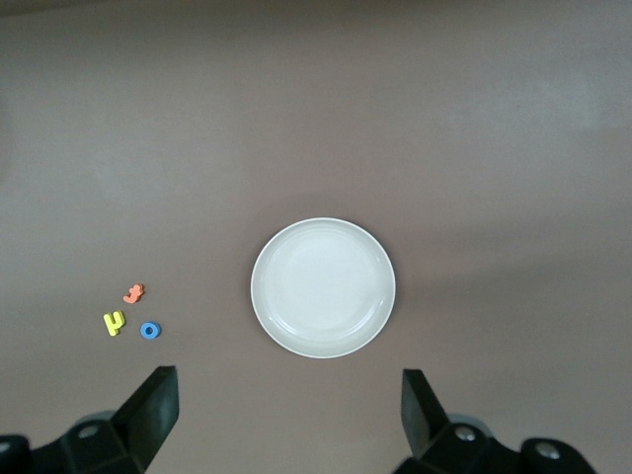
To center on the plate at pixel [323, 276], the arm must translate right.
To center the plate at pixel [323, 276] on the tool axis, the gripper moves 2.1 centimeters right and 3.7 centimeters down.
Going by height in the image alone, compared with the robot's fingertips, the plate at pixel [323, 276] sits higher.
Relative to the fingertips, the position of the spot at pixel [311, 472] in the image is lower.
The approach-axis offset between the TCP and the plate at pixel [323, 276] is 37.4 centimeters.
